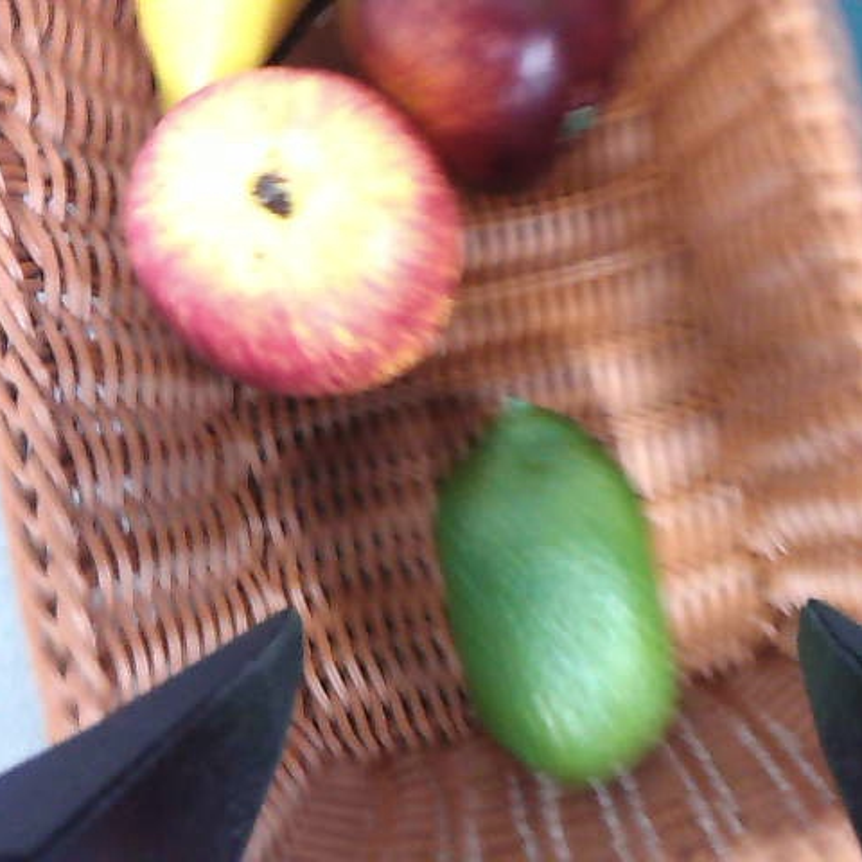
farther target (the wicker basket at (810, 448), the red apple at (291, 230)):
the wicker basket
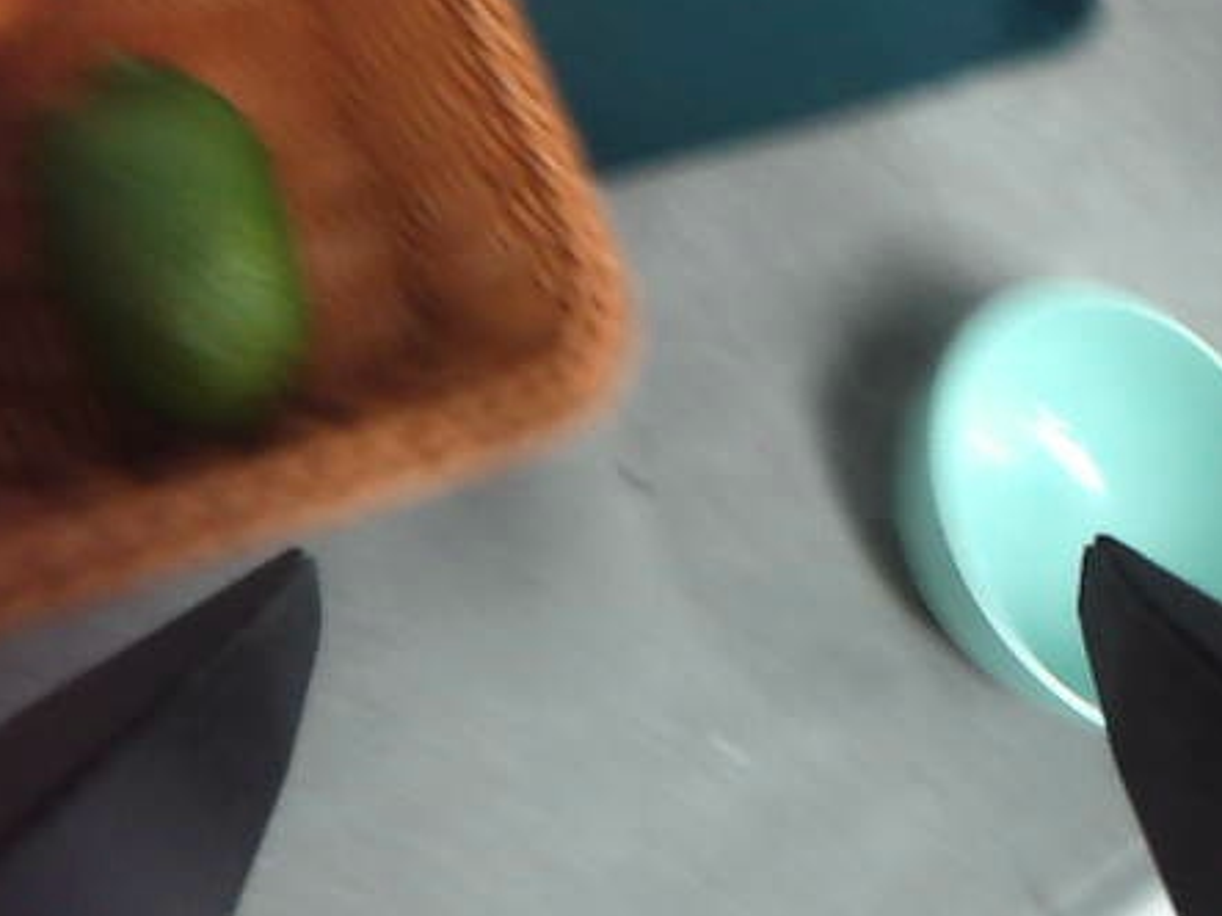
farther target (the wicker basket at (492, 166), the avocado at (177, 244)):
the wicker basket
